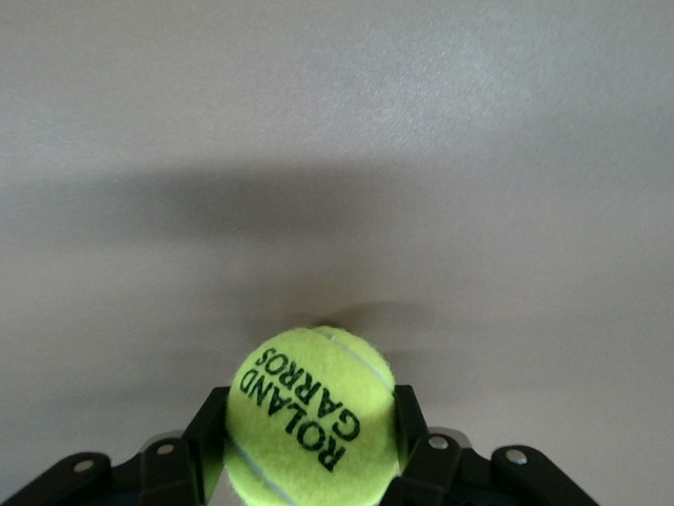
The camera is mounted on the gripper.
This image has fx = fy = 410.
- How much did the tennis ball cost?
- I can't tell the tennis ball's price from this photo.
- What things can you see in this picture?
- I can see a yellow-green tennis ball, two black gripper fingers and a plain grey surface.
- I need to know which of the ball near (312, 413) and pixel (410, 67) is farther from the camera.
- pixel (410, 67)
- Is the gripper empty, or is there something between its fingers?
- It isn't empty, as there is a tennis ball between its fingers.
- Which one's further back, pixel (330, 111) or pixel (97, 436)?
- pixel (97, 436)
